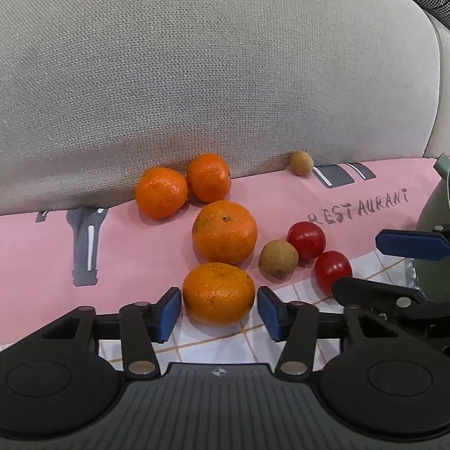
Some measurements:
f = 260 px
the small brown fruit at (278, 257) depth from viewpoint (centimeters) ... 17.8
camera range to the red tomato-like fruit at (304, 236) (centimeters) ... 18.6
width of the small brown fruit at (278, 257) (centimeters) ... 2.8
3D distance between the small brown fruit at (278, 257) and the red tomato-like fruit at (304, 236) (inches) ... 1.1
